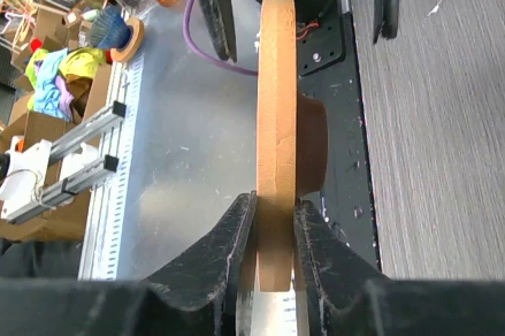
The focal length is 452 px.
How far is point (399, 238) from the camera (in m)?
0.431
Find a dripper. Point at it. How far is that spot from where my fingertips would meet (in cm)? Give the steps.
Where the fingertips would meet: pixel (275, 208), depth: about 14.9 cm
Dripper: pixel (276, 108), depth: about 13.8 cm
Forward = object depth - fingertip depth = 13.8 - 14.9 = -1.1 cm
Right of the fingertips: about 0.1 cm
Down from the fingertips: about -3.2 cm
Distance = sqrt(forward^2 + right^2 + down^2) = sqrt((-1.1)^2 + 0.1^2 + (-3.2)^2) = 3.4 cm
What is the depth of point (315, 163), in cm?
17.0
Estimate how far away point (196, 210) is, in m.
0.640
